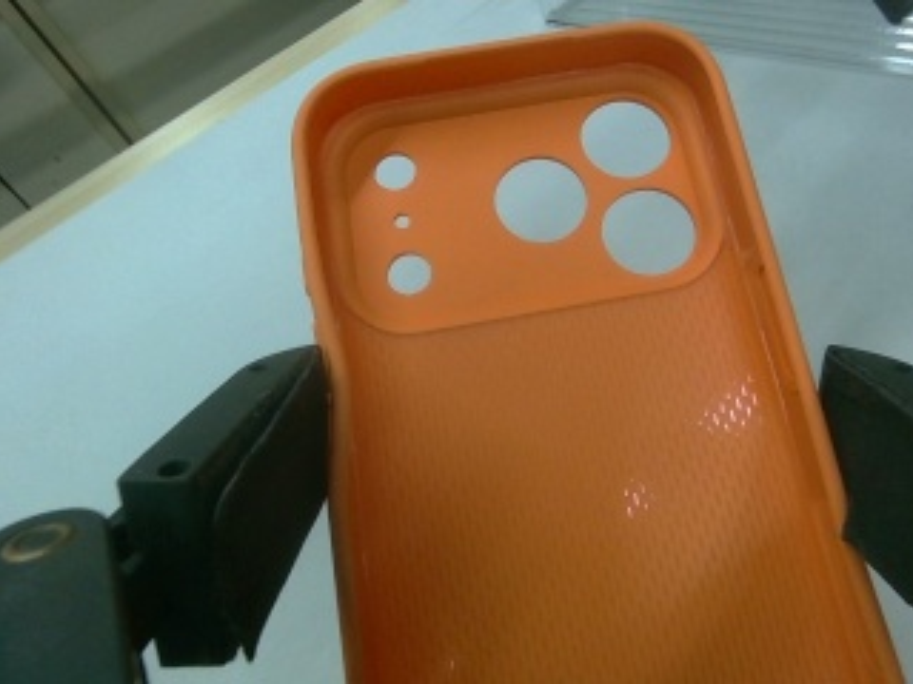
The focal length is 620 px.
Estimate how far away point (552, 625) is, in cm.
8.7
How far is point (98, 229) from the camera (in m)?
0.314
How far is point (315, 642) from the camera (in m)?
0.154
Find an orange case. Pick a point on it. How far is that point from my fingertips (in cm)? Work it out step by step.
Where the fingertips would meet: at (564, 383), depth ≈ 11.4 cm
Orange case: at (589, 491), depth ≈ 9.1 cm
Forward = object depth - fingertip depth = 9.1 - 11.4 = -2.3 cm
Right of the fingertips ≈ 0.2 cm
Down from the fingertips ≈ 1.4 cm
Total distance = sqrt(forward^2 + right^2 + down^2) = sqrt((-2.3)^2 + 0.2^2 + 1.4^2) = 2.7 cm
